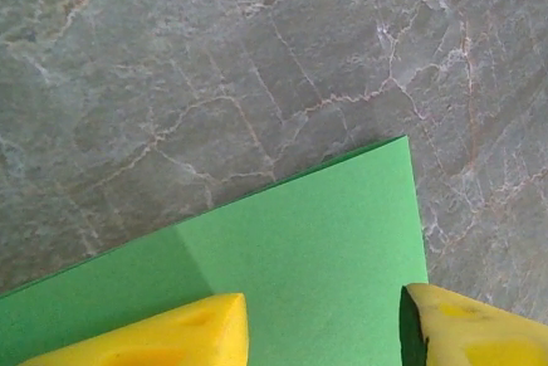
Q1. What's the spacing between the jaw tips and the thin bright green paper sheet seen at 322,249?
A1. Around 1.5 cm.

